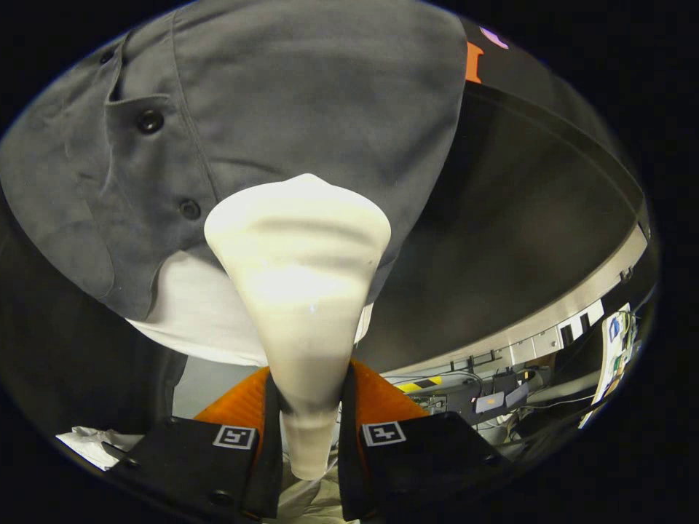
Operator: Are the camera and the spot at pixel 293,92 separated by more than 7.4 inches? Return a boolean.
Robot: False
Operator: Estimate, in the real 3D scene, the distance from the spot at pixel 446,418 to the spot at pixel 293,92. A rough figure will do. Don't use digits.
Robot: Seven inches.
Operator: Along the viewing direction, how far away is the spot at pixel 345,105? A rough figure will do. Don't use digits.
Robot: Four inches.
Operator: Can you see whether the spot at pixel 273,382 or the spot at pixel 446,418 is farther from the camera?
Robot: The spot at pixel 273,382.
